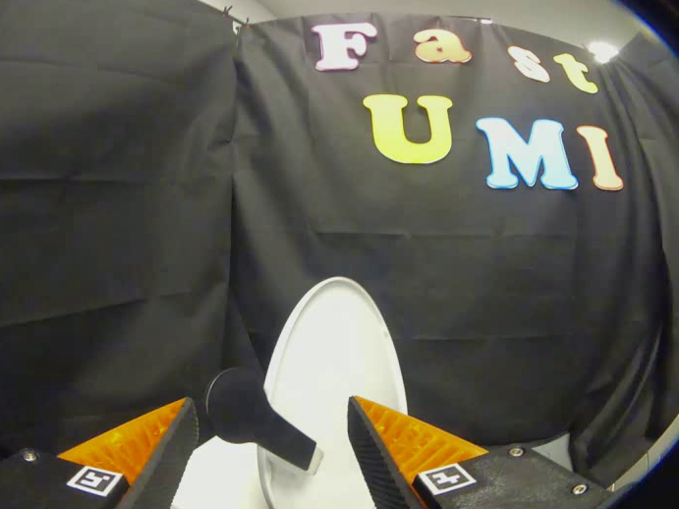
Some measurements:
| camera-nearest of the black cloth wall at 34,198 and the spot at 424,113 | black cloth wall at 34,198 |
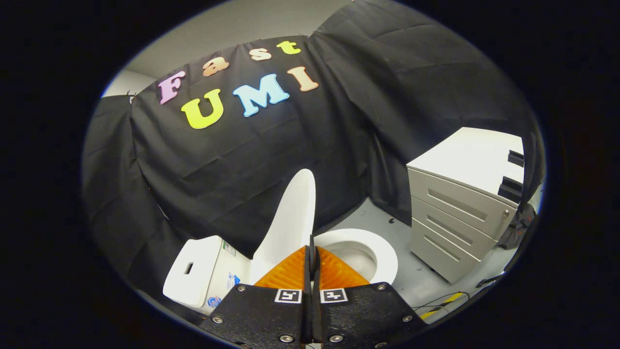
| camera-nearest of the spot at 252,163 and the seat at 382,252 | seat at 382,252 |
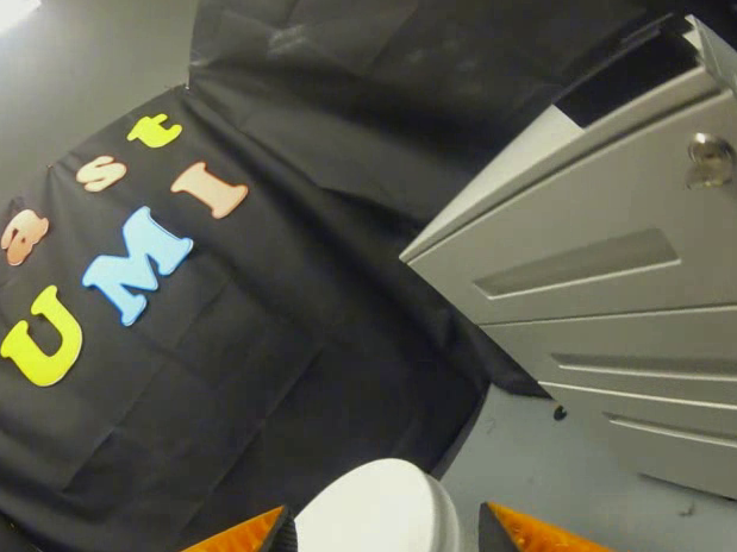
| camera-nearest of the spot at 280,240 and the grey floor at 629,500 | grey floor at 629,500 |
